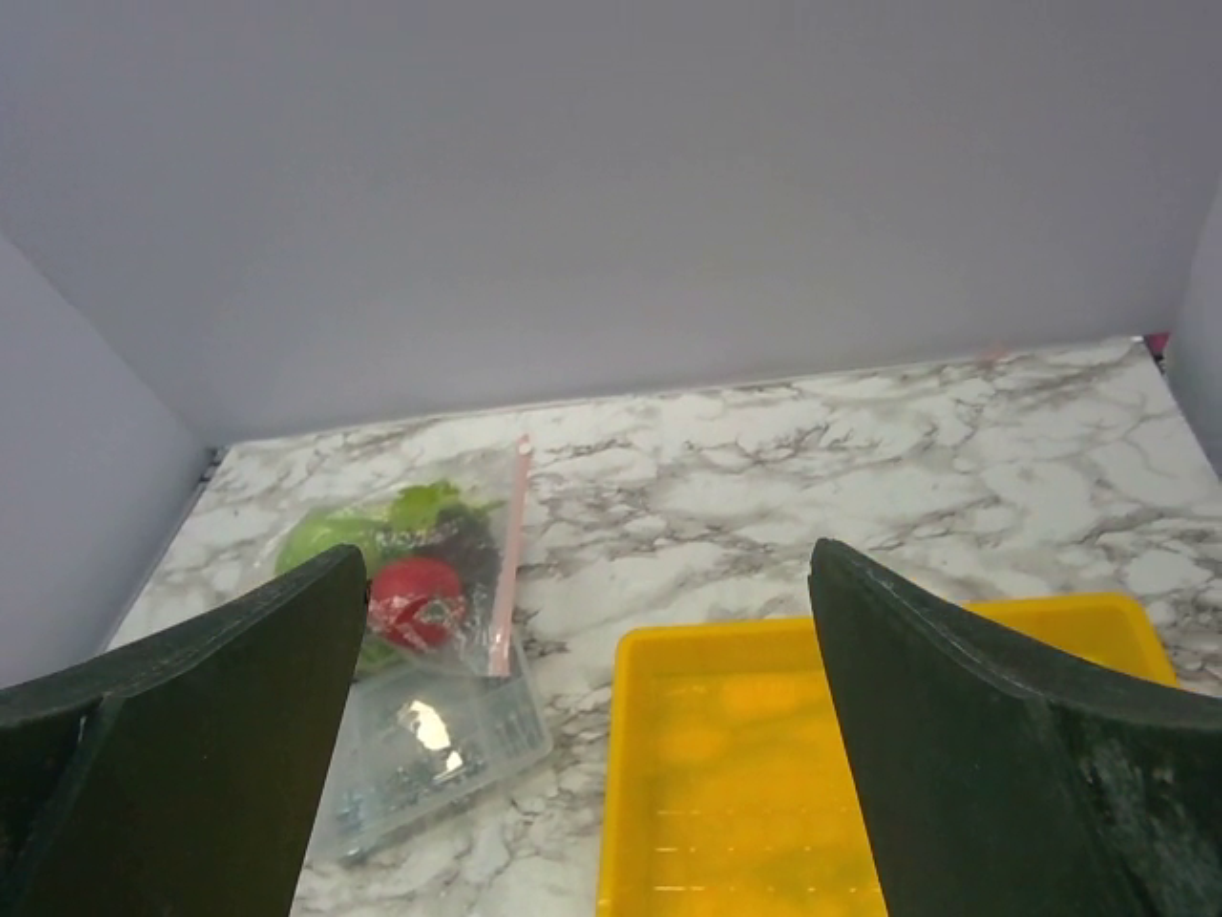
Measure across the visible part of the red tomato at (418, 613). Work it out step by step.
Physical size ≈ 7.7 cm
Edge pixels: (418, 558), (418, 650)
Size in pixels = 650 - 558 = 92 px
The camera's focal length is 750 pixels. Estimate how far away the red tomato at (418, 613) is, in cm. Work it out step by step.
Distance from the camera = focal length · physical size / size in pixels = 750 · 7.7 / 92 = 62.8 cm
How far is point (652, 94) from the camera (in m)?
0.642
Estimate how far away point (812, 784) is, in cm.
54.2
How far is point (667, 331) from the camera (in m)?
0.829
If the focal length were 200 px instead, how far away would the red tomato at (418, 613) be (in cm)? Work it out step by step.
Distance from the camera = focal length · physical size / size in pixels = 200 · 7.7 / 92 = 16.7 cm
